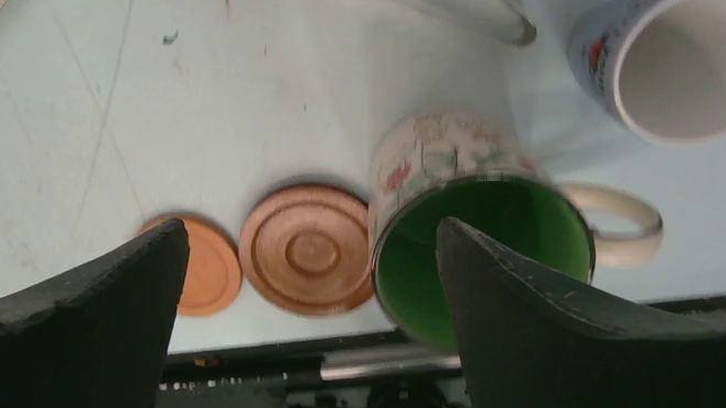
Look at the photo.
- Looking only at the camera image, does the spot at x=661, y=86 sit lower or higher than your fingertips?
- Higher.
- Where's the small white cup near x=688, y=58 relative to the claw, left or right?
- Right.
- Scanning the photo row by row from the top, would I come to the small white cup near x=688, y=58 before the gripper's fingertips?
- Yes.
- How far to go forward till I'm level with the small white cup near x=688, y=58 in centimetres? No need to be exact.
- 9 cm.
